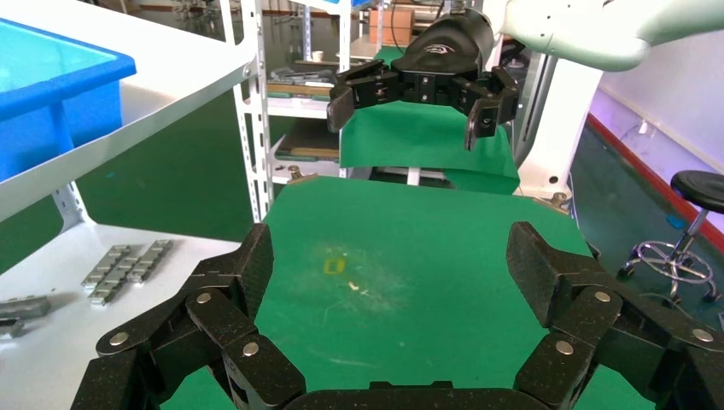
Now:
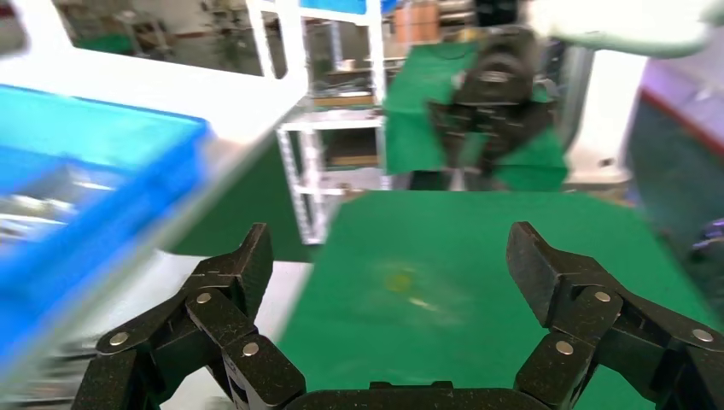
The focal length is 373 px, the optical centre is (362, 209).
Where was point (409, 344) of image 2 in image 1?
[337, 327]
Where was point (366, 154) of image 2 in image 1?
[326, 147]
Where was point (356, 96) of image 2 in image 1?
[320, 87]
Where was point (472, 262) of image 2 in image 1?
[412, 252]
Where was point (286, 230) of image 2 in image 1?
[238, 215]
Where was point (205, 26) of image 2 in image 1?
[174, 1]
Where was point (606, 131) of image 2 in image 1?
[556, 149]
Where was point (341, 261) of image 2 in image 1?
[279, 241]
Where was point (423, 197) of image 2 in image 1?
[376, 187]
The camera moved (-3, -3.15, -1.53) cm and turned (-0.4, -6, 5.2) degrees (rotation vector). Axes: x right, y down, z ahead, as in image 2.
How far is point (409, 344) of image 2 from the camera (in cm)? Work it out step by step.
Same point in image 1: (337, 327)
Lens distortion: small
Without the rotation = (337, 327) rotated by (0.4, 6, -5.2) degrees = (387, 324)
Disparity in x = 387 - 409 = -22 px
Pixels from centre = 387 - 362 = 25 px
Depth = (focal length · move right - pixels from centre · move ahead) / disparity = (373 · (-3) - 25 · (-1.53)) / (-22) = (-1119 - (-38.25)) / (-22) = -1080.75 / (-22) = 49.1 cm
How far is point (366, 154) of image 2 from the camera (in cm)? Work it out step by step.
Same point in image 1: (326, 147)
Lens distortion: small
Without the rotation = (326, 147) rotated by (0.4, 6, -5.2) degrees = (360, 146)
Disparity in y = 146 - 154 = -8 px, too small to triangulate
Depth ≈ 168.2 cm
